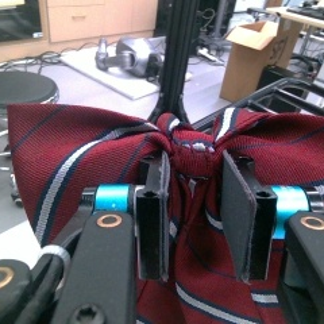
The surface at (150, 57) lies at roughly 2.12 meters from the camera.
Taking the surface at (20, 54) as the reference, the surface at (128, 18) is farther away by 0.58 meters.
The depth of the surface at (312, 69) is 2.87 meters.
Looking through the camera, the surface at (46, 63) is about 2.31 meters away.
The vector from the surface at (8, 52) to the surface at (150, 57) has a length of 1.10 meters.
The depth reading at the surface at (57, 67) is 2.28 meters.
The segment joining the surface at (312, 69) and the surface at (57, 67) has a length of 2.39 meters.
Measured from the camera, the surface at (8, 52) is 2.23 meters away.
